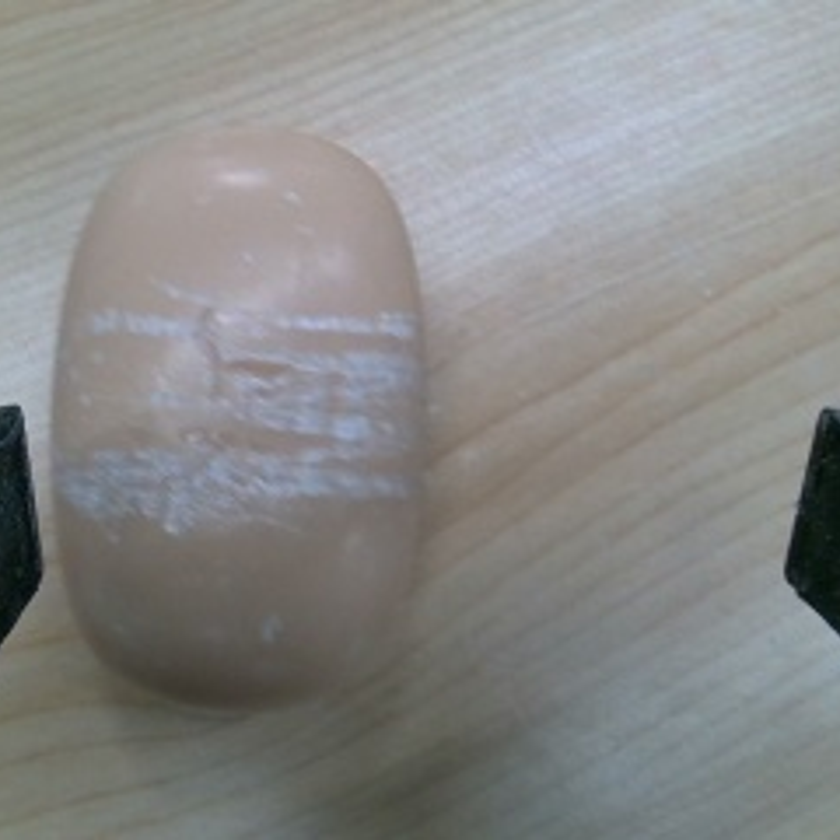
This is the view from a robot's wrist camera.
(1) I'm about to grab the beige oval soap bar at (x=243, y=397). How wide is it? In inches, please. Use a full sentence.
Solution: For the beige oval soap bar at (x=243, y=397), the width is 2.2 in.
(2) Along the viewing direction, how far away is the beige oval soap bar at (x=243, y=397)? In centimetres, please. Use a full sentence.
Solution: The distance between the lens and the beige oval soap bar at (x=243, y=397) is 11.1 cm.
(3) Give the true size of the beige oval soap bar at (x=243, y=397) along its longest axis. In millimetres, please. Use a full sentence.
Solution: From one end to the other, the beige oval soap bar at (x=243, y=397) is roughly 90 mm.
